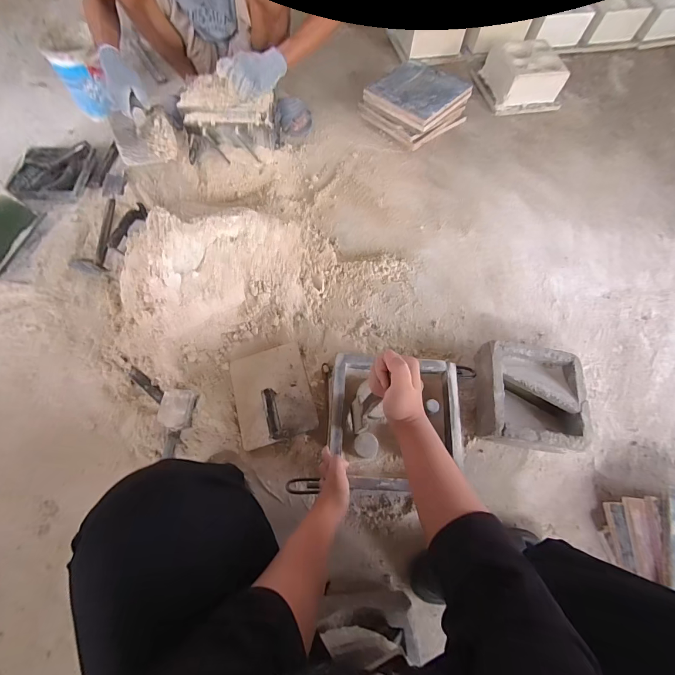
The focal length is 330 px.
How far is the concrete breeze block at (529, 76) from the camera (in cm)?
111.0
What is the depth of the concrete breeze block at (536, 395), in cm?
71.9
